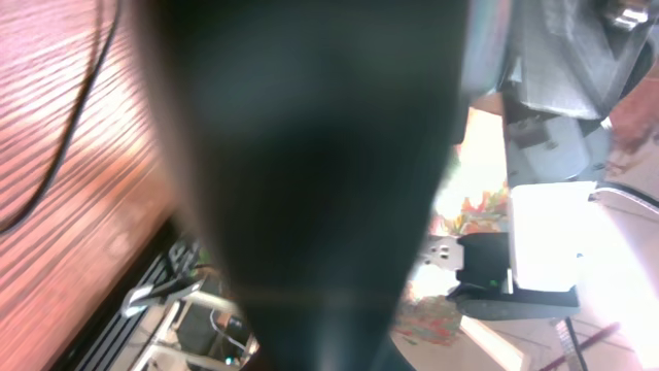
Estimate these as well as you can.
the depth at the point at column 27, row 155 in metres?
0.207
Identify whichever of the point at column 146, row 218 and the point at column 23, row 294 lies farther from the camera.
point at column 146, row 218
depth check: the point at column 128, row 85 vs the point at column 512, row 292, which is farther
point at column 512, row 292
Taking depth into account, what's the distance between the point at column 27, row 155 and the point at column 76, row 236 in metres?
0.084
